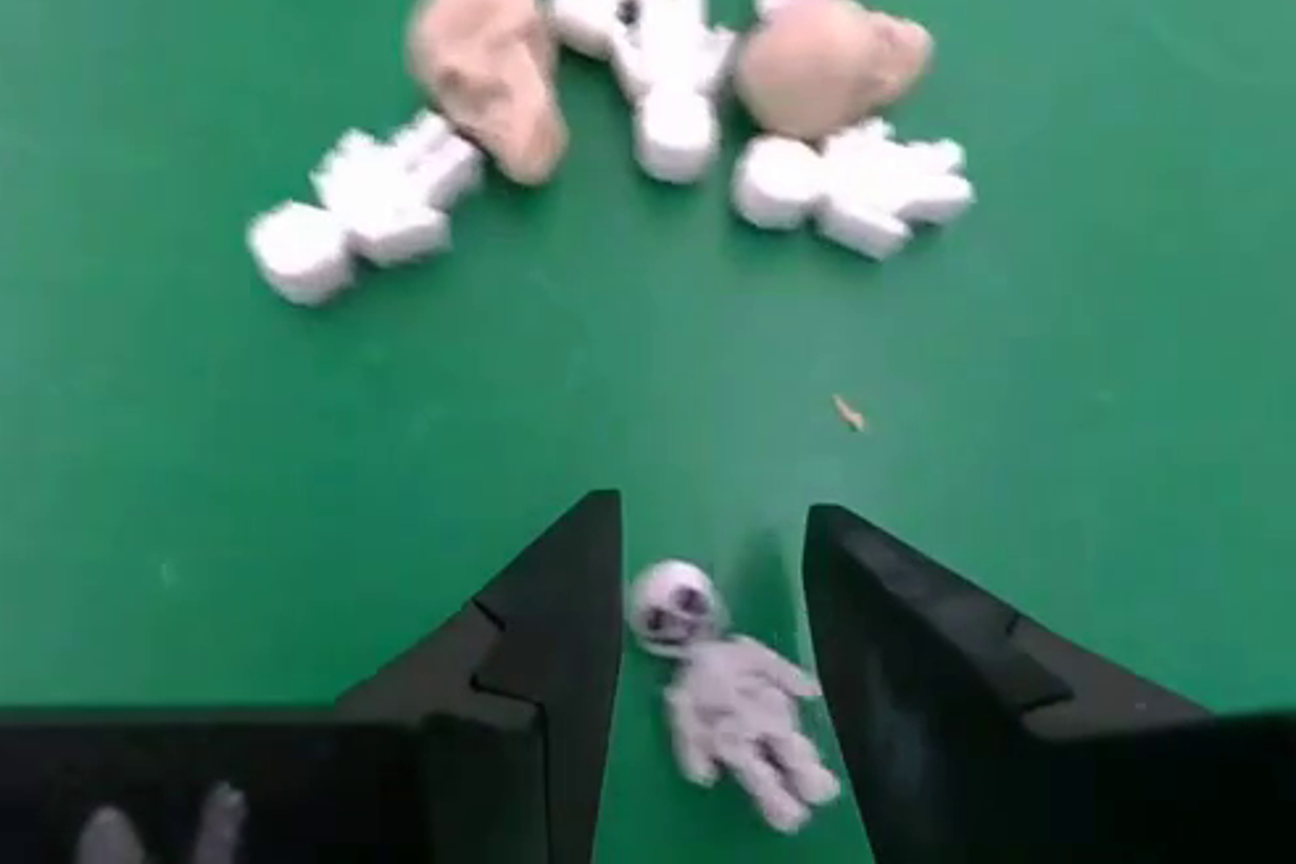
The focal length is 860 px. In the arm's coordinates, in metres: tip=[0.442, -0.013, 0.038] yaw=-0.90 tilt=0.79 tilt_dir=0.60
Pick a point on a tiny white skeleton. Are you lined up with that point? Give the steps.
Tiny white skeleton: at (728, 688)
Going straight down, the gripper lands at: (711, 547)
Error right in the image ≈ 0.002 m
Error up in the image ≈ -0.017 m
Image right, in the arm's axes = (cos(yaw), sin(yaw)) = (cos(-0.90), sin(-0.90)) = (0.622, -0.783)
Image up, in the arm's axes = (-sin(yaw), cos(yaw)) = (0.783, 0.622)
Move = error right × image right + error up × image up = 0.002 × (0.622, -0.783) + (-0.017) × (0.783, 0.622) = (-0.012, -0.012) m
Target = tip + move = (0.442, -0.013) + (-0.012, -0.012) = (0.430, -0.025) m
Distance to move = √((-0.012)² + (-0.012)²) = 0.017 m
Lined up (within 0.02 m)? 0.017 < 0.02, so yes
